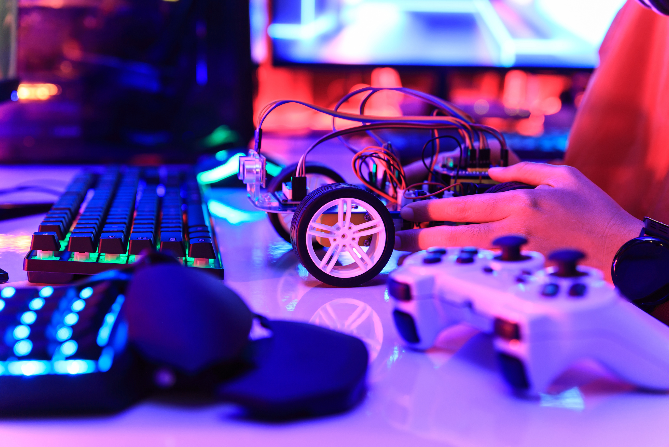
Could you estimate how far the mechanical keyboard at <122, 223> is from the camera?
54.3 cm
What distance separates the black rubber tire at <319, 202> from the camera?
49.5 cm
